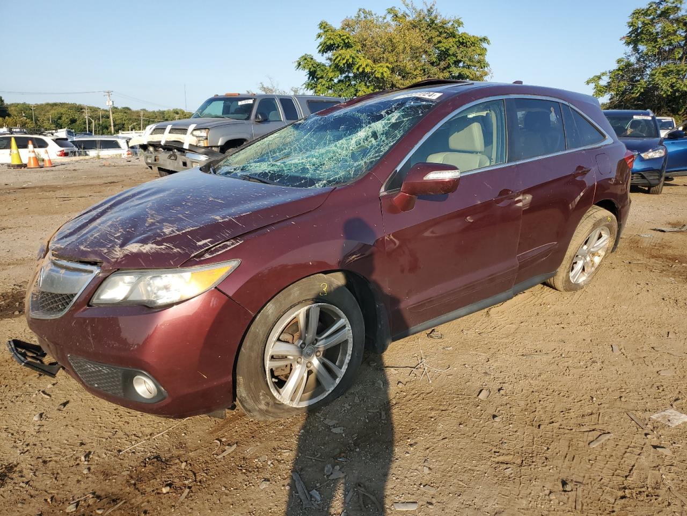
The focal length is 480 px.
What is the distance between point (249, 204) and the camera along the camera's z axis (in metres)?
2.45

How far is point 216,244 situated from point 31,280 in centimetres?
120

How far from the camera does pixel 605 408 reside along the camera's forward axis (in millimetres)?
2611

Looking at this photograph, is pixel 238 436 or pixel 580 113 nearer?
pixel 238 436

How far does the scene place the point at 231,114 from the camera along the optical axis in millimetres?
9500

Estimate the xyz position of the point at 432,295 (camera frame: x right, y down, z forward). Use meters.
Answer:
(0.54, 0.22, 2.88)

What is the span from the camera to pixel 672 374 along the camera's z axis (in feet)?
9.63

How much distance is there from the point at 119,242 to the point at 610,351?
3108mm

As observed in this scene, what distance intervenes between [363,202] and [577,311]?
2.34m

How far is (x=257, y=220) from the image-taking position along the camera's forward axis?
2.29 meters

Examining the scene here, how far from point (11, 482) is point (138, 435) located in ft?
1.75

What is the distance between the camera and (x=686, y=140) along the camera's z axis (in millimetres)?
10391

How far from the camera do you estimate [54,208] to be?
781 cm

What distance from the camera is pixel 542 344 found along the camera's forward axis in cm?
335

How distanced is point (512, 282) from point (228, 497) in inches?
91.3

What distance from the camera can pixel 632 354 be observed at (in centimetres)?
320

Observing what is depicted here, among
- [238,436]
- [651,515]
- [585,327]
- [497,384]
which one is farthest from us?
[585,327]

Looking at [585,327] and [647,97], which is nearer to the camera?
[585,327]

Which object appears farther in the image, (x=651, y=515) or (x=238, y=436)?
(x=238, y=436)

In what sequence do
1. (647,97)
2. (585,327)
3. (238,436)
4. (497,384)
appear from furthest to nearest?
(647,97) → (585,327) → (497,384) → (238,436)

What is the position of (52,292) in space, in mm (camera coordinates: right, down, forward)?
(-1377, 164, 2270)

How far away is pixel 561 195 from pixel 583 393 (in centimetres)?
146

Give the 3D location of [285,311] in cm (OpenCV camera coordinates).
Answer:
(-27, 25, 228)
